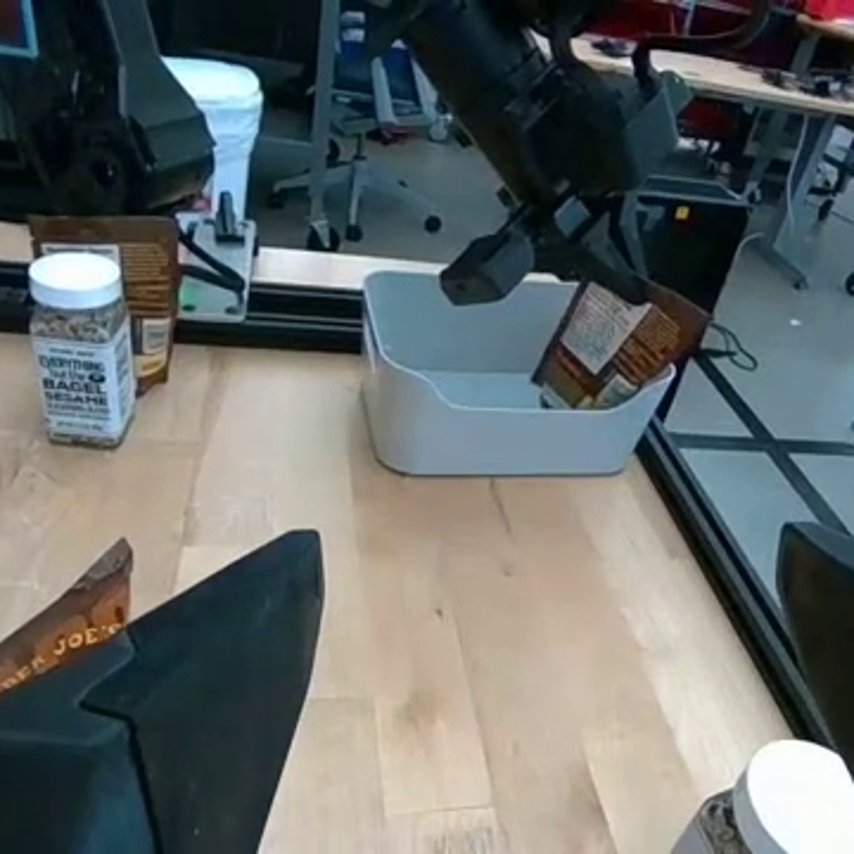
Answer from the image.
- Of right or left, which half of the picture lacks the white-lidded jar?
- right
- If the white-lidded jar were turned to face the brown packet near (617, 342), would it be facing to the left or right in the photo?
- right
